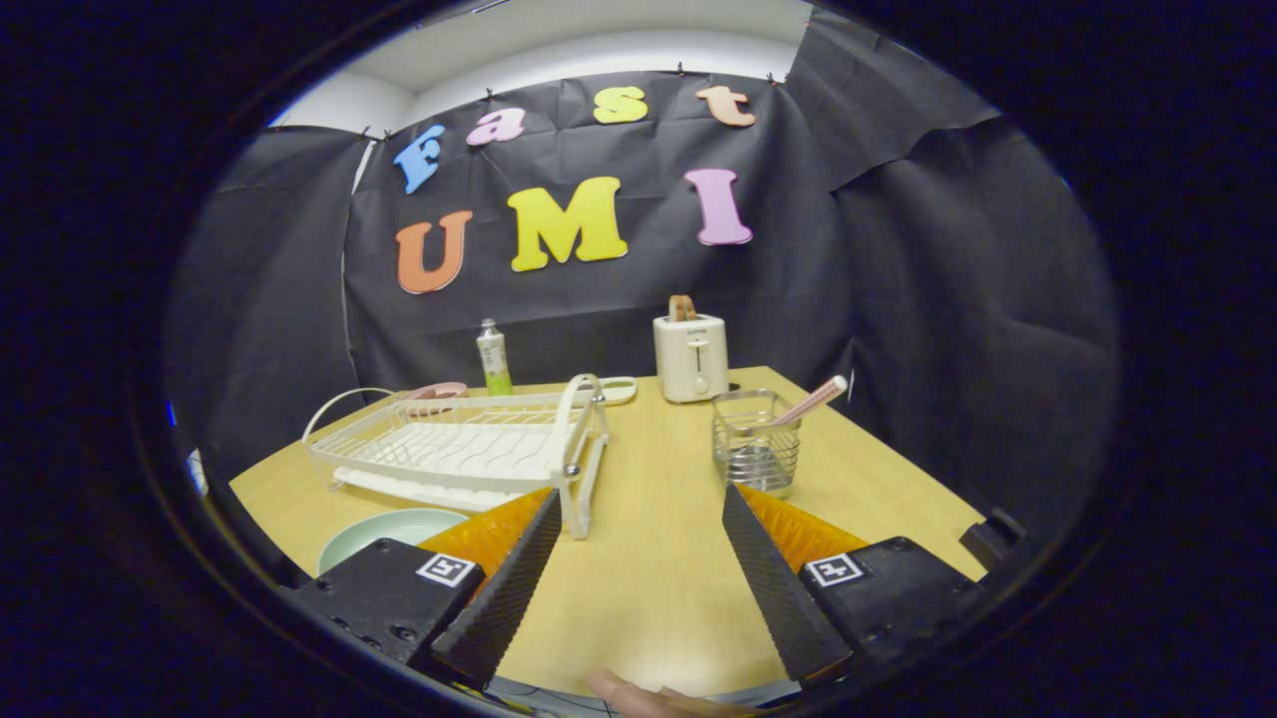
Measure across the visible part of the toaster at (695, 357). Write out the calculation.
Actual size ≈ 12.9 cm
Opposite edges: (657, 360), (726, 356)
Size in pixels = √((726 - 657)² + (360 - 356)²) = 69 px
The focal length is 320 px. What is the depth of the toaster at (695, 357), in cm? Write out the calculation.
Distance = focal length · actual size / size in pixels = 320 · 12.9 / 69 = 59.8 cm
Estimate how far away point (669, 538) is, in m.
0.242
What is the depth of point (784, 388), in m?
0.617
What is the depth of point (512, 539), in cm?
9.1
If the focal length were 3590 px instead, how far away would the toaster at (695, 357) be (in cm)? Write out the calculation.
Distance = focal length · actual size / size in pixels = 3590 · 12.9 / 69 = 671.2 cm
